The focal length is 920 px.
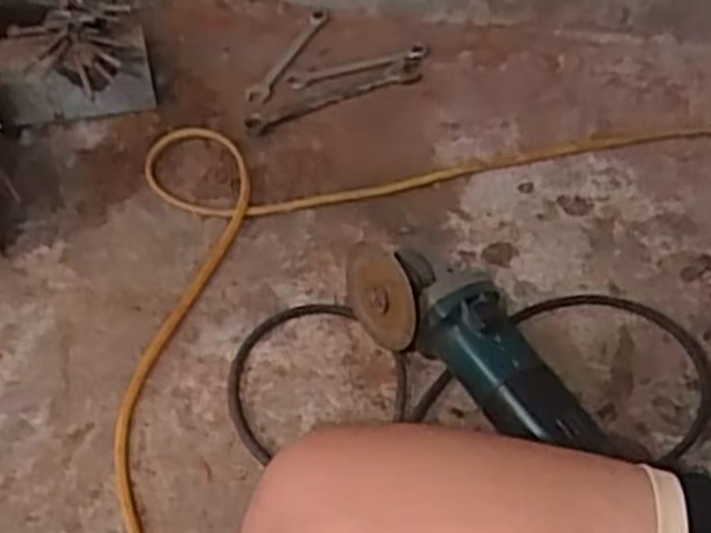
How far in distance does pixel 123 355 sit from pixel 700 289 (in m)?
0.510

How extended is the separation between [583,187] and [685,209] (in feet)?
0.313

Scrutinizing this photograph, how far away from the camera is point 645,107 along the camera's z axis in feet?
3.141

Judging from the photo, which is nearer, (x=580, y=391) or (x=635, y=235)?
(x=580, y=391)

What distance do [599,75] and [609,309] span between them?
0.947 feet

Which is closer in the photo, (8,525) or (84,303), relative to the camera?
(8,525)

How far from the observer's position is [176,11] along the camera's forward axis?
0.995 metres

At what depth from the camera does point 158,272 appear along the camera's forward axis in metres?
0.835

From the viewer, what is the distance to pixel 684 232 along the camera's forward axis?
0.857m

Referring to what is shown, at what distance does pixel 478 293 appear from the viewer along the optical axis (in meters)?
0.749

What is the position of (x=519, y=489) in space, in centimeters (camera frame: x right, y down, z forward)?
(9.2, 12.5, 50.5)

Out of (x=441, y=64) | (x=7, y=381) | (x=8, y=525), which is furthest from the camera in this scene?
(x=441, y=64)

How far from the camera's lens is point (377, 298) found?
764 millimetres

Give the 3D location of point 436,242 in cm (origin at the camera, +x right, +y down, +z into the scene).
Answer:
(7.5, -2.1, 85.8)

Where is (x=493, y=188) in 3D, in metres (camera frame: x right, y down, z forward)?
(0.132, -0.073, 0.899)

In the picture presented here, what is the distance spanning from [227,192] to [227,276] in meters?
0.097

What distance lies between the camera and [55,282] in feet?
2.703

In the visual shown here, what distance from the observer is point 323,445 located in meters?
0.555

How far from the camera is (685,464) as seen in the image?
73.1 cm

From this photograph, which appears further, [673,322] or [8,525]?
[673,322]

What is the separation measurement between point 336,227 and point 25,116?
32.3cm

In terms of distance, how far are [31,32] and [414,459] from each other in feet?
1.788

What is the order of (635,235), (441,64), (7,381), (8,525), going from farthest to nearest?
1. (441,64)
2. (635,235)
3. (7,381)
4. (8,525)
